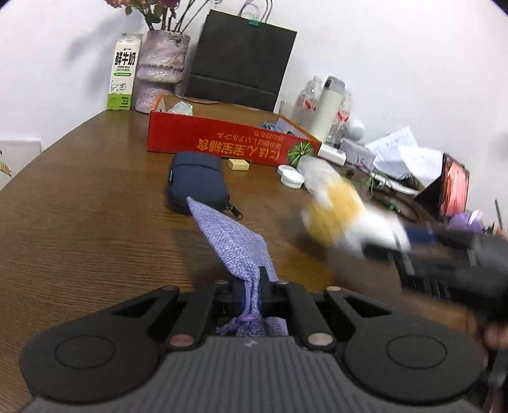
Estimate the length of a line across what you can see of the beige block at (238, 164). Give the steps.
True span ~ 3.7 cm
Edge pixels: (227, 164), (249, 165)
Span in the image = sqrt((249 - 227)**2 + (165 - 164)**2) = 22 px
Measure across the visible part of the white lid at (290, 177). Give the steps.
True span ~ 3.8 cm
Edge pixels: (282, 173), (302, 183)
Span in the image = sqrt((302 - 282)**2 + (183 - 173)**2) = 22 px
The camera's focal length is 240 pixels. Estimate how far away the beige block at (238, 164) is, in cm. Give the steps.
Distance from the camera = focal length * true span / span in the image = 240 * 3.7 / 22 = 40.4 cm
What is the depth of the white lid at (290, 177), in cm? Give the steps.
Distance from the camera = focal length * true span / span in the image = 240 * 3.8 / 22 = 41.5 cm
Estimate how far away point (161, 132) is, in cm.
35.6
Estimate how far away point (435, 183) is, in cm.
52.2
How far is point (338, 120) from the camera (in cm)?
75.5
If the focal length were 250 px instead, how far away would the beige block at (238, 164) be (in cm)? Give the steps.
Distance from the camera = focal length * true span / span in the image = 250 * 3.7 / 22 = 42.0 cm
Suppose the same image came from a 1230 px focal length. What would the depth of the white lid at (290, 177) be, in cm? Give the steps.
Distance from the camera = focal length * true span / span in the image = 1230 * 3.8 / 22 = 212.5 cm
